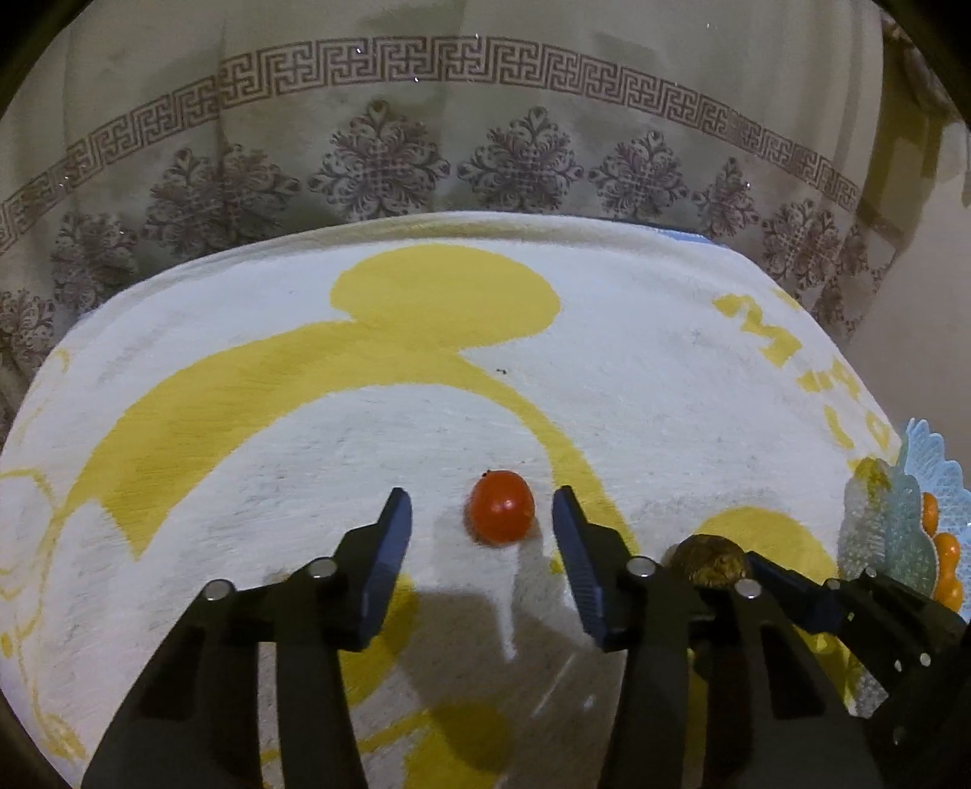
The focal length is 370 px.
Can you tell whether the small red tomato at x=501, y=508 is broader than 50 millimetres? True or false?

false

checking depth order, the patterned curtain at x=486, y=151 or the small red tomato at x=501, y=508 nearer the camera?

The nearer one is the small red tomato.

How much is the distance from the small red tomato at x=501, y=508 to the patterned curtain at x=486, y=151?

Best guess: 34.0 centimetres.

